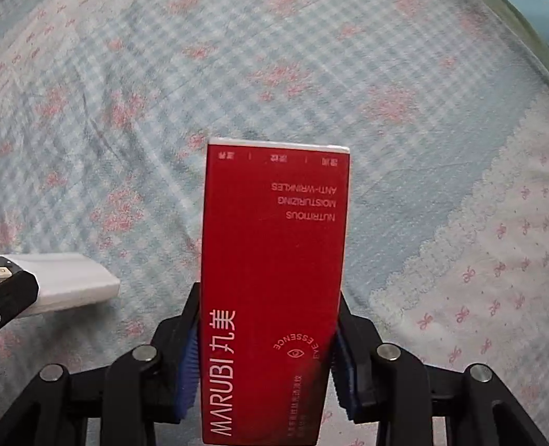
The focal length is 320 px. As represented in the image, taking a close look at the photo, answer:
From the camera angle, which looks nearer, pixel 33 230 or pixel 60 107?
pixel 33 230

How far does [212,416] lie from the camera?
9.0cm

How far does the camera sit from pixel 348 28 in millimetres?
293

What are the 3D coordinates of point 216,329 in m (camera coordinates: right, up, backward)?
(-0.017, -0.031, -0.088)

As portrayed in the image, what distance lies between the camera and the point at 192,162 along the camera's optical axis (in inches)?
10.67

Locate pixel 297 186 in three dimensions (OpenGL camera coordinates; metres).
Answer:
(0.006, 0.010, -0.086)

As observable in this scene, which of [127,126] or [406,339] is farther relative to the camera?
[127,126]

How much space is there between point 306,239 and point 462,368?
0.882ft

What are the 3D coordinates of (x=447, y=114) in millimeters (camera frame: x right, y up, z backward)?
(179, 110, -281)

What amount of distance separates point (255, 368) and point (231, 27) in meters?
0.33

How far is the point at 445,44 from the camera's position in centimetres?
29.3

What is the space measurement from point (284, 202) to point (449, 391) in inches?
2.75

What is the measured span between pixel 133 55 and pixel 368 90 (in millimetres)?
250

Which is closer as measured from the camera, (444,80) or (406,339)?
(406,339)

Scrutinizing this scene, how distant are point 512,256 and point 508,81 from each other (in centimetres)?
21.3

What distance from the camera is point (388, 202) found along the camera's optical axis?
0.27 m

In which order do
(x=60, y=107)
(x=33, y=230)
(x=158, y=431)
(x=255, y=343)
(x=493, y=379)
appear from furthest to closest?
(x=60, y=107), (x=33, y=230), (x=158, y=431), (x=255, y=343), (x=493, y=379)

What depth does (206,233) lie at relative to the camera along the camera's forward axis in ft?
0.28

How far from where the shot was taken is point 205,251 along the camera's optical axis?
0.09m

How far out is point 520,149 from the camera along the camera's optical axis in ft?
0.90

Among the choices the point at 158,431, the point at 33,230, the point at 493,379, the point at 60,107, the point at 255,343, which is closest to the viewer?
the point at 493,379

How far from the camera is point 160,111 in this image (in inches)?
10.90

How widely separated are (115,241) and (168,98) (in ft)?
0.47
